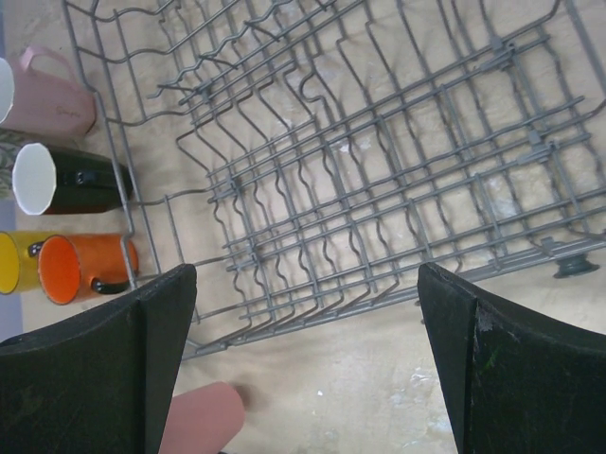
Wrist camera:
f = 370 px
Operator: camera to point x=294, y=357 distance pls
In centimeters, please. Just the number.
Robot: 40.7
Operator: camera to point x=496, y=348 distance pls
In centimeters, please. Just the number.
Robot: 8.7
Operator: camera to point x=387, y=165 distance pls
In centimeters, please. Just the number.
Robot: 35.0
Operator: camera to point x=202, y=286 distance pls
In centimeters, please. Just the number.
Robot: 46.1
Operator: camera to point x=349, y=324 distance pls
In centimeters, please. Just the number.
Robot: 37.7
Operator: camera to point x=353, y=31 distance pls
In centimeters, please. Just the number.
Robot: 36.1
